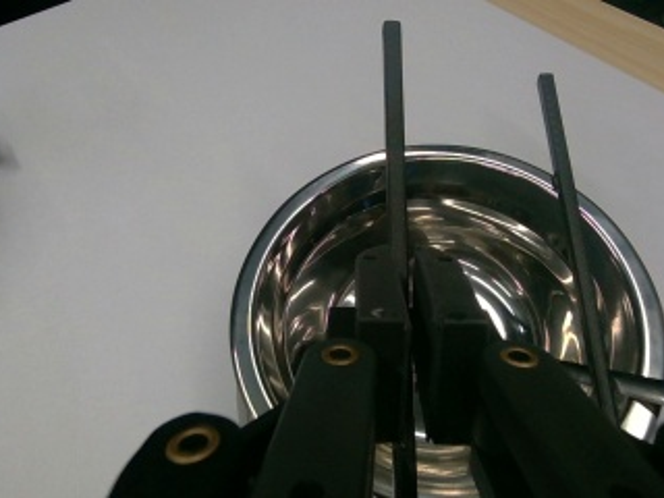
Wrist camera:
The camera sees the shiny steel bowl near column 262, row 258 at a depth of 16.3 cm.
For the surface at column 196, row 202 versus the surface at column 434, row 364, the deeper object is the surface at column 196, row 202.
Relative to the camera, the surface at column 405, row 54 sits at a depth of 29.9 cm.
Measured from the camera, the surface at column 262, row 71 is 30.4 cm away.
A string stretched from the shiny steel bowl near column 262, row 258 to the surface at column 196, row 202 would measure 10.1 cm.
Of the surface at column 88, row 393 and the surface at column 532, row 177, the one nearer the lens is the surface at column 532, row 177.
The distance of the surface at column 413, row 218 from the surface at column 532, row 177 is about 5.0 cm.
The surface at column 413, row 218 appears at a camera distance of 19.1 cm.
